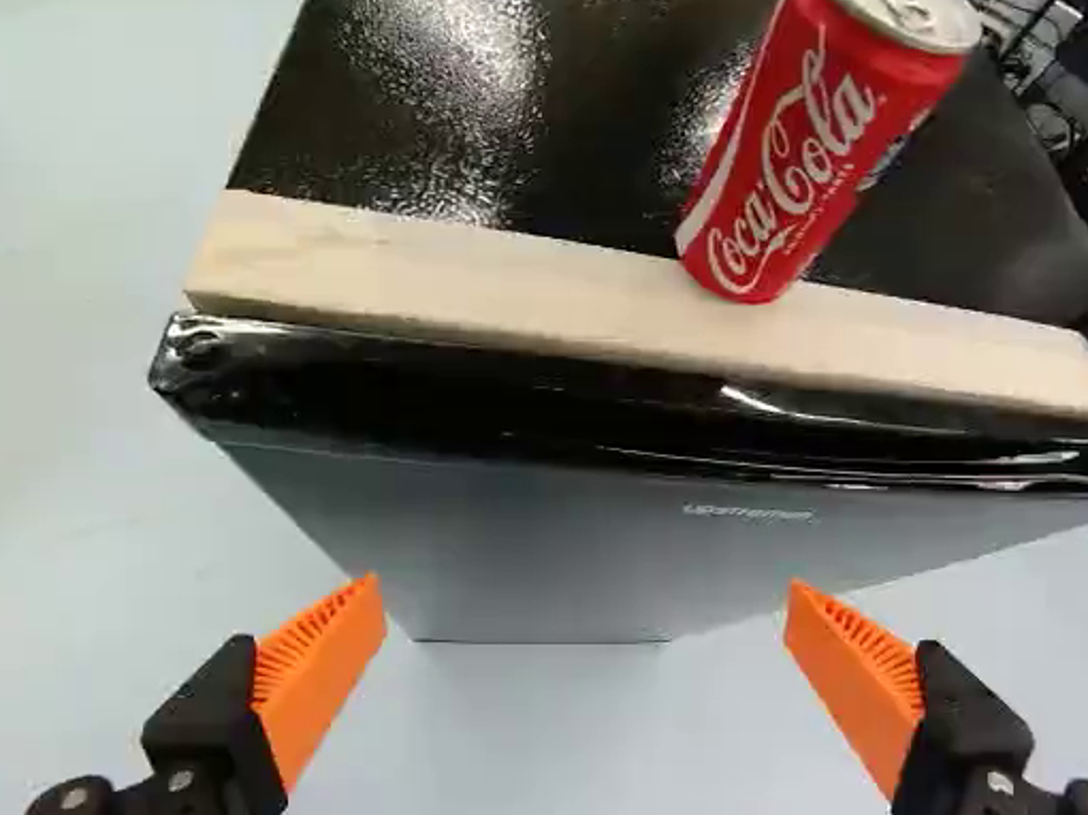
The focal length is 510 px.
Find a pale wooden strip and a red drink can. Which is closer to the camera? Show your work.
Pale wooden strip: at (530, 295), depth ≈ 21.7 cm
Red drink can: at (807, 137), depth ≈ 16.2 cm
Compare the depths: 16.2 < 21.7
Answer: red drink can
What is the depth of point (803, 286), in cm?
24.6
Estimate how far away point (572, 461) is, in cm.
21.7
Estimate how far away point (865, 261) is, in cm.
26.5
